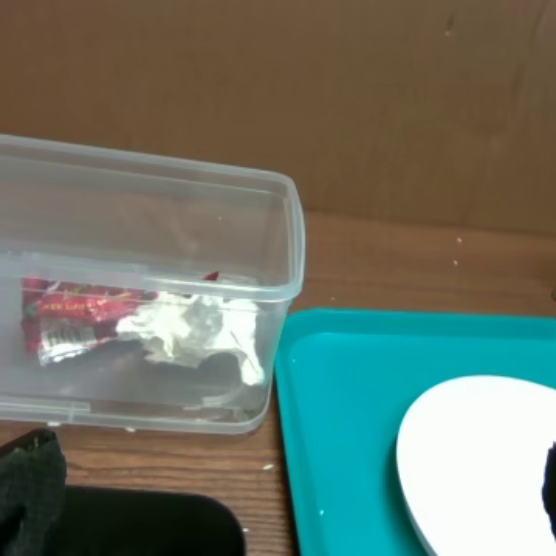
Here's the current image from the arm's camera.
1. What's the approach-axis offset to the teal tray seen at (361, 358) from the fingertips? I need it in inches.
9.9 inches
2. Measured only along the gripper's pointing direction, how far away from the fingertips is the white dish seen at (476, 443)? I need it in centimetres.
17.1 centimetres
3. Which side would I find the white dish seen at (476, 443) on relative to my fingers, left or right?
right
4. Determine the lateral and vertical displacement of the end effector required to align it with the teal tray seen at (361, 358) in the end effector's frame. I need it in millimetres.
42 millimetres to the right, 152 millimetres down
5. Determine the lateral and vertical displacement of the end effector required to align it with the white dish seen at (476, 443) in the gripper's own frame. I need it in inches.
4.3 inches to the right, 6.4 inches down
